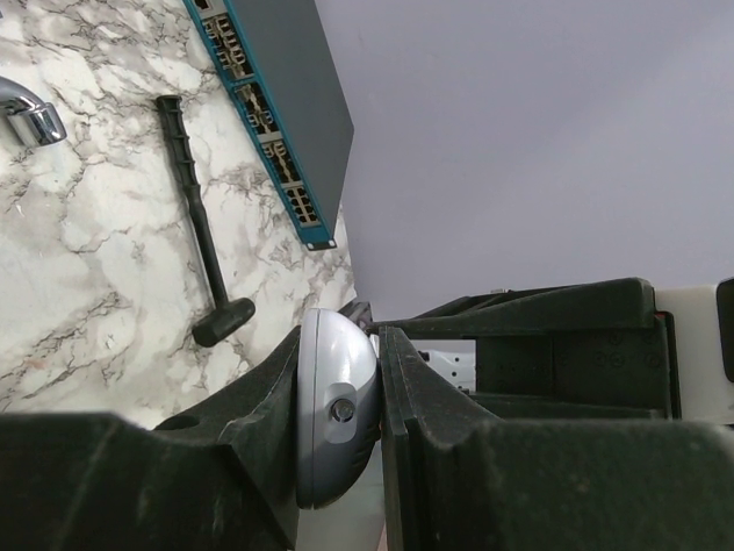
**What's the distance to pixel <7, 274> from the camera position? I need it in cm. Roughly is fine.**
Around 23 centimetres.

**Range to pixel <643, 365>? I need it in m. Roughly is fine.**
Around 0.19 metres.

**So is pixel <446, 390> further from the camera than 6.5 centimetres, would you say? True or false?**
True.

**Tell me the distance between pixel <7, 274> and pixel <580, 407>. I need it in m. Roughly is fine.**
Around 0.29 metres.

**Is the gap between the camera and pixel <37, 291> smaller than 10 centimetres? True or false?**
False.

